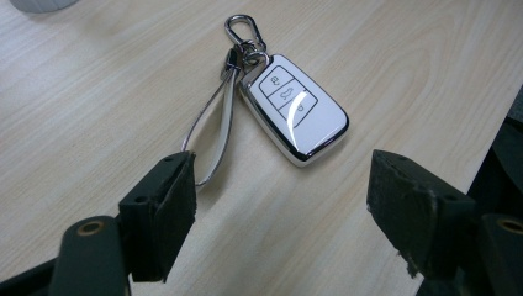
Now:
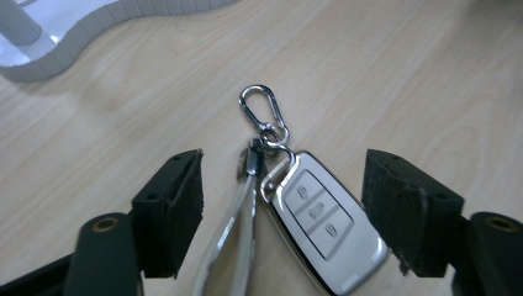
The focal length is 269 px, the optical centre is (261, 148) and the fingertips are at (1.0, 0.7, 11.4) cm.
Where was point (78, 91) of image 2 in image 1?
[83, 20]
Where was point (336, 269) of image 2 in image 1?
[301, 133]
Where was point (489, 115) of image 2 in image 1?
[440, 40]
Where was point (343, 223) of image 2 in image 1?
[309, 102]
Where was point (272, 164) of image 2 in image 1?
[252, 68]
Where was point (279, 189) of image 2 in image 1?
[256, 80]
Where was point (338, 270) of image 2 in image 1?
[303, 134]
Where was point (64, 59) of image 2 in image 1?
out of view
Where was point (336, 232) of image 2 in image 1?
[302, 108]
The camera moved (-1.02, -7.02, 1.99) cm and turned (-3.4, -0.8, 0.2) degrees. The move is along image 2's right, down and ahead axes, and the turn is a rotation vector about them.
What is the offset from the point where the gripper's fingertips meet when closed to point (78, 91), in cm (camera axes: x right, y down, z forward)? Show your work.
Same point in image 1: (83, 20)
Lens distortion: small
Corrected for the turn = (83, 20) rotated by (3.4, 0.8, -0.2) degrees = (83, 2)
Shift in y = 2 - 91 = -89 px
Pixels from centre = 2 - 148 = -146 px
Depth = (focal length * move down - pixels from centre * move ahead) / shift = (269 * (-7.02) - (-146) * 1.99) / (-89) = (-1888.38 - (-290.54)) / (-89) = -1597.84 / (-89) = 18.0 cm
Right of the camera ≈ -12.4 cm
Down from the camera ≈ -3.8 cm
Offset = (right, down, depth) - fingertips = (-12.4, -3.8, 18.0) - (1.0, 0.7, 11.4) = (-13.4, -4.5, 6.6) cm
Would the fingertips close on that exact spot? no
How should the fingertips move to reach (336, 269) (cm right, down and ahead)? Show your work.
Same point in image 1: (301, 133)
Lens distortion: small
Corrected for the turn = (301, 133) rotated by (3.4, 0.8, -0.2) degrees = (305, 117)
Shift in y = 117 - 269 = -152 px
Pixels from centre = 117 - 148 = -31 px
Depth = (focal length * move down - pixels from centre * move ahead) / shift = (269 * (-7.02) - (-31) * 1.99) / (-152) = (-1888.38 - (-61.69)) / (-152) = -1826.69 / (-152) = 12.0 cm
Right of the camera = (x - centre x) * depth / focal length = (336 - 261) * 12.0 / 269 = 3.3 cm
Down from the camera = (y - centre y) * depth / focal length = (269 - 148) * 12.0 / 269 = 5.4 cm
Offset = (right, down, depth) - fingertips = (3.3, 5.4, 12.0) - (1.0, 0.7, 11.4) = (2.3, 4.7, 0.6) cm
Would the fingertips close on that exact spot? no
